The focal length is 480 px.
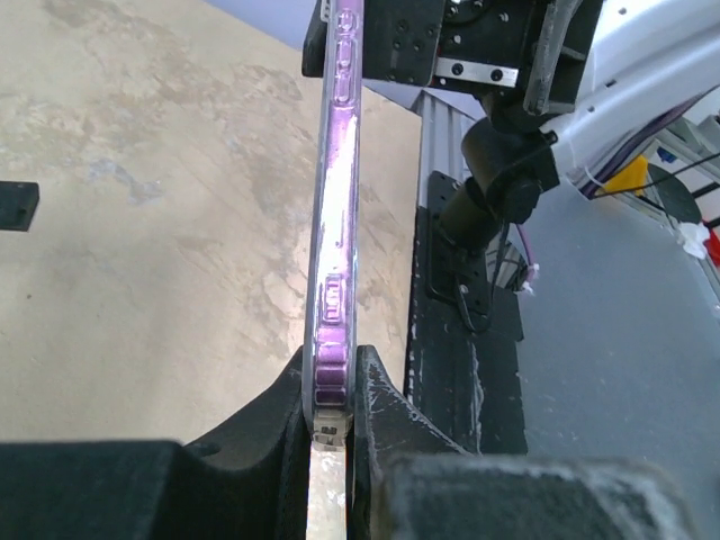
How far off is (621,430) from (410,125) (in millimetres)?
447

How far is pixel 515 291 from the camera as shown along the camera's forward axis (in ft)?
1.730

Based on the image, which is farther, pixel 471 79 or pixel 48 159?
pixel 48 159

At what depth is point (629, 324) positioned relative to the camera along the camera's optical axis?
1.934ft

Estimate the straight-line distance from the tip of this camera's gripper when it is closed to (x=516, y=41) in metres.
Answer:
0.192

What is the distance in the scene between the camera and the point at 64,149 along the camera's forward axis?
38.0 cm

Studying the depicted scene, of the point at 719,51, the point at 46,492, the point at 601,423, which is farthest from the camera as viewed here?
the point at 601,423

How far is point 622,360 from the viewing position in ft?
1.755

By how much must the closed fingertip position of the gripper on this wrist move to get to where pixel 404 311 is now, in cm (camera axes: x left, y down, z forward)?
(-4.6, 1.1, 29.5)

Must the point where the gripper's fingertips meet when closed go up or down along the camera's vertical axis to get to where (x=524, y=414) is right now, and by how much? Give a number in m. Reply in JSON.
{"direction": "down", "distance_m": 0.100}

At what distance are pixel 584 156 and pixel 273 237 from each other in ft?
0.918

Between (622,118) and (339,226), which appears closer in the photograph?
(339,226)

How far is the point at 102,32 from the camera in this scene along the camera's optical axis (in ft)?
1.601

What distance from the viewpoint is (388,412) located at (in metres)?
0.094

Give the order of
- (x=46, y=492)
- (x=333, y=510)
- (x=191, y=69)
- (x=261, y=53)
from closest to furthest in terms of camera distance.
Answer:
(x=46, y=492)
(x=333, y=510)
(x=191, y=69)
(x=261, y=53)

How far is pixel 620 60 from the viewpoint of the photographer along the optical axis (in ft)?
1.169

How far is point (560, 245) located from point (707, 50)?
0.303 m

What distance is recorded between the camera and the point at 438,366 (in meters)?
0.413

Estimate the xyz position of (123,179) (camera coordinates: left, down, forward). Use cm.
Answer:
(19.0, -7.2, 38.8)

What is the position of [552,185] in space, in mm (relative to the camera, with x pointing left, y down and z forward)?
(-173, -76, 431)

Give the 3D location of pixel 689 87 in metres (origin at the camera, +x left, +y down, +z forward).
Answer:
(-0.265, -0.147, 0.382)

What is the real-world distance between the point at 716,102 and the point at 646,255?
71.7 centimetres

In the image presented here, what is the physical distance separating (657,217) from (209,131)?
0.776 meters

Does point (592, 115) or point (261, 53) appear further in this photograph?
point (261, 53)

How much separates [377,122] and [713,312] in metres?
0.582

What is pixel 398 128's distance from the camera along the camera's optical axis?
0.642m

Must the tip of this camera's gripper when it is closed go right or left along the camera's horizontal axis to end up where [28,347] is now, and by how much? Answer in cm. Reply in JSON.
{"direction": "left", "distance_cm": 18.9}
